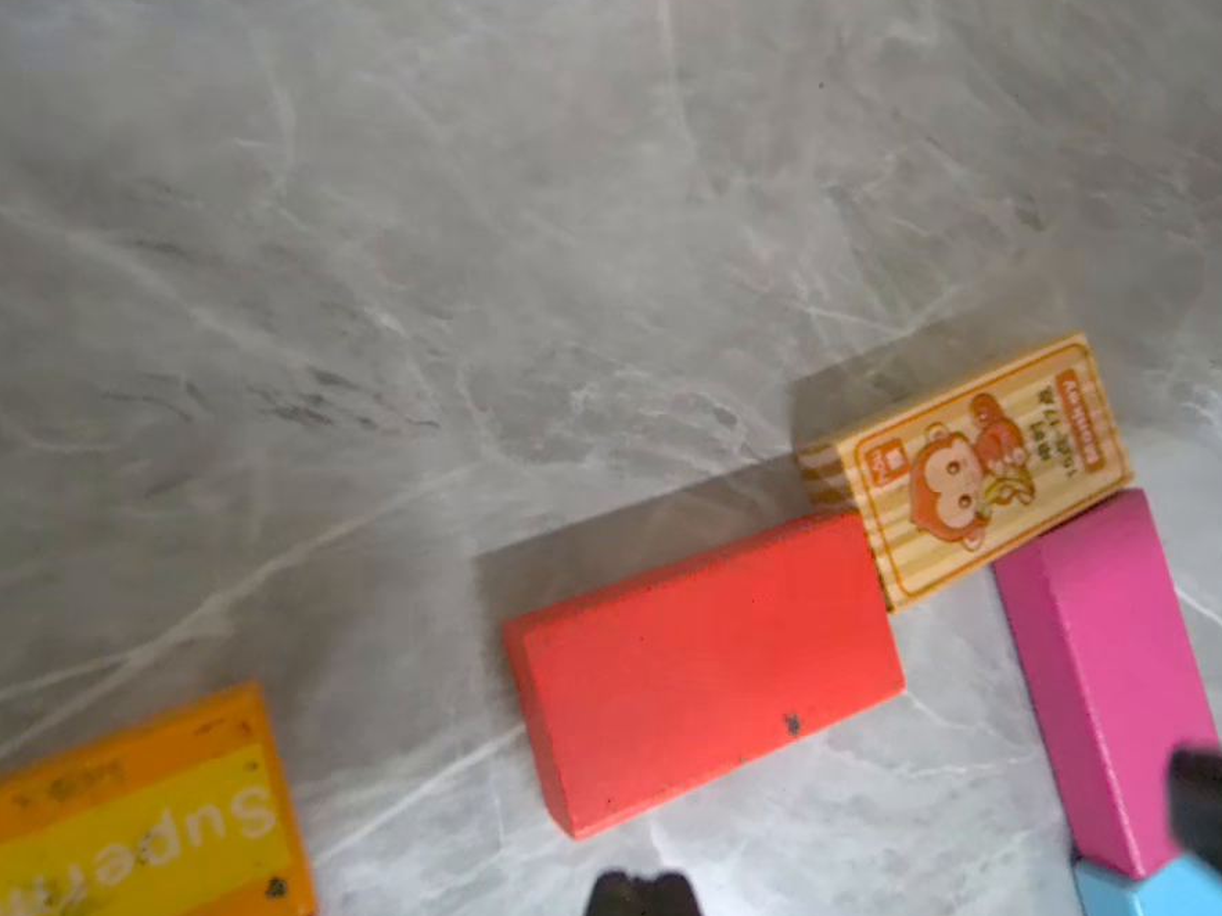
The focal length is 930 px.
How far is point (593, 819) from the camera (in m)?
0.134
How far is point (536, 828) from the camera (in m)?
0.146
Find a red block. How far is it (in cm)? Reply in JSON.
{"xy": [674, 676], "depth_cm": 14.1}
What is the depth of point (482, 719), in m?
0.145
